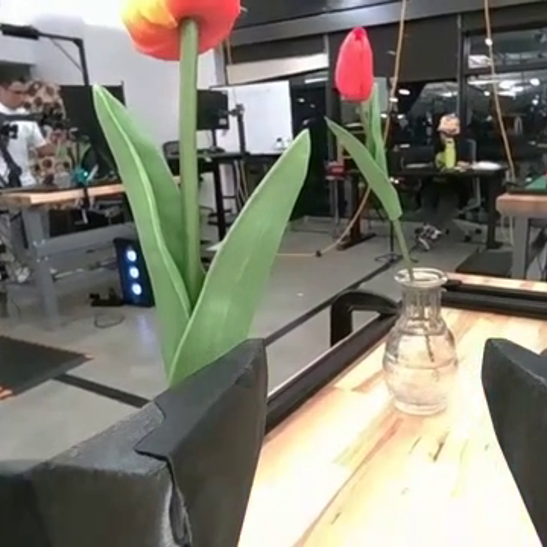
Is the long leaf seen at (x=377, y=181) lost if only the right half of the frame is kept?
no

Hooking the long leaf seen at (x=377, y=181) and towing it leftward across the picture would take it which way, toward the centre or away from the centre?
toward the centre

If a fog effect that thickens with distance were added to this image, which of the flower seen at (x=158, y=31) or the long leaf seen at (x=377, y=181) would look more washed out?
the long leaf

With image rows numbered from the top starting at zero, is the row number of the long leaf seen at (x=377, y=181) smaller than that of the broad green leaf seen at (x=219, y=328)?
yes

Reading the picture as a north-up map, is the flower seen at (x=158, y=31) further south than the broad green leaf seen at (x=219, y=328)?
no

